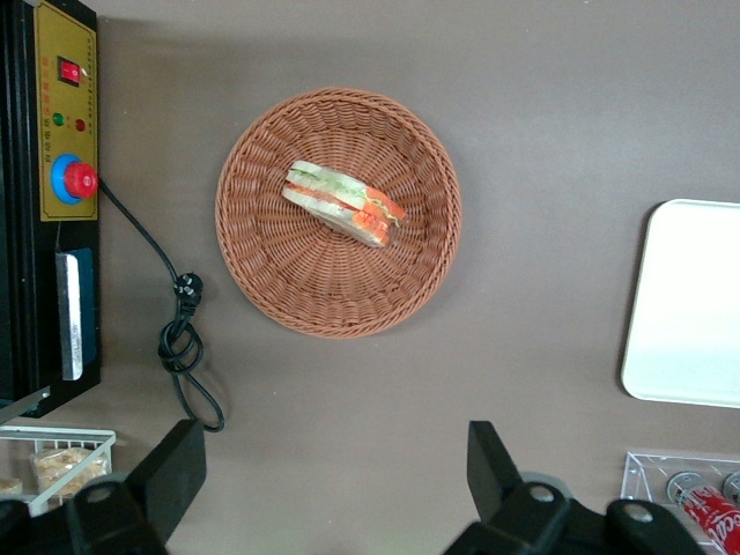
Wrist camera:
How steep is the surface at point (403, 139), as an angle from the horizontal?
58 deg
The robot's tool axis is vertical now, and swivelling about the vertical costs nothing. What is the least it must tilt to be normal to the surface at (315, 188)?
50 deg
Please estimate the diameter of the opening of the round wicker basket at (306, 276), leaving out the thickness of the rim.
28 cm
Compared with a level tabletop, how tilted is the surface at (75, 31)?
87 deg
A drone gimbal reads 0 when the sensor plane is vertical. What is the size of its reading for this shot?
81 deg
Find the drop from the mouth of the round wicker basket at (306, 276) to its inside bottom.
4 cm
